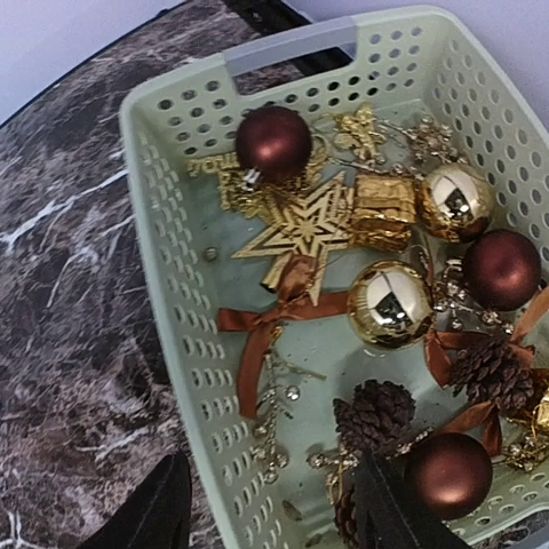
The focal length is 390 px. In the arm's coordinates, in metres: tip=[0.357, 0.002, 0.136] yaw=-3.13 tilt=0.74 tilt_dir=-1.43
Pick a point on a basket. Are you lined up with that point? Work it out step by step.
Basket: pixel (418, 63)
Going straight down, the gripper lands at: (299, 426)
Error right in the image: about 0.088 m
Error up in the image: about 0.223 m
Image right, in the arm's axes = (cos(yaw), sin(yaw)) = (cos(-3.13), sin(-3.13)) = (-1.000, -0.012)
Image up, in the arm's axes = (-sin(yaw), cos(yaw)) = (0.012, -1.000)
Move = error right * image right + error up * image up = 0.088 * (-1.000, -0.012) + 0.223 * (0.012, -1.000) = (-0.085, -0.224) m
New position = tip + move = (0.357, 0.002) + (-0.085, -0.224) = (0.272, -0.222) m
Length of the move = sqrt((-0.085)^2 + (-0.224)^2) = 0.240 m
Lined up (within 0.02 m)? 0.240 >= 0.02, so no
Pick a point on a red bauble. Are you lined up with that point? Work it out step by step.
Red bauble: pixel (273, 143)
Going straight down, the gripper lands at: (299, 426)
Error right in the image: about -0.010 m
Error up in the image: about 0.158 m
Image right, in the arm's axes = (cos(yaw), sin(yaw)) = (cos(-3.13), sin(-3.13)) = (-1.000, -0.012)
Image up, in the arm's axes = (-sin(yaw), cos(yaw)) = (0.012, -1.000)
Move = error right * image right + error up * image up = -0.010 * (-1.000, -0.012) + 0.158 * (0.012, -1.000) = (0.012, -0.158) m
New position = tip + move = (0.357, 0.002) + (0.012, -0.158) = (0.369, -0.156) m
Length of the move = sqrt(0.012^2 + (-0.158)^2) = 0.158 m
Lined up (within 0.02 m)? 0.158 >= 0.02, so no
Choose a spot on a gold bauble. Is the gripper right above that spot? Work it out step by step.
Gold bauble: pixel (390, 297)
Going straight down, the gripper lands at: (299, 426)
Error right in the image: about 0.049 m
Error up in the image: about 0.066 m
Image right, in the arm's axes = (cos(yaw), sin(yaw)) = (cos(-3.13), sin(-3.13)) = (-1.000, -0.012)
Image up, in the arm's axes = (-sin(yaw), cos(yaw)) = (0.012, -1.000)
Move = error right * image right + error up * image up = 0.049 * (-1.000, -0.012) + 0.066 * (0.012, -1.000) = (-0.048, -0.067) m
New position = tip + move = (0.357, 0.002) + (-0.048, -0.067) = (0.309, -0.065) m
Length of the move = sqrt((-0.048)^2 + (-0.067)^2) = 0.082 m
Lined up (within 0.02 m)? 0.082 >= 0.02, so no
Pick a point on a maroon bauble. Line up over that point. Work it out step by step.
Maroon bauble: pixel (502, 265)
Going straight down, the gripper lands at: (299, 426)
Error right in the image: about 0.115 m
Error up in the image: about 0.082 m
Image right, in the arm's axes = (cos(yaw), sin(yaw)) = (cos(-3.13), sin(-3.13)) = (-1.000, -0.012)
Image up, in the arm's axes = (-sin(yaw), cos(yaw)) = (0.012, -1.000)
Move = error right * image right + error up * image up = 0.115 * (-1.000, -0.012) + 0.082 * (0.012, -1.000) = (-0.114, -0.083) m
New position = tip + move = (0.357, 0.002) + (-0.114, -0.083) = (0.243, -0.081) m
Length of the move = sqrt((-0.114)^2 + (-0.083)^2) = 0.141 m
Lined up already (within 0.02 m)? 0.141 >= 0.02, so no
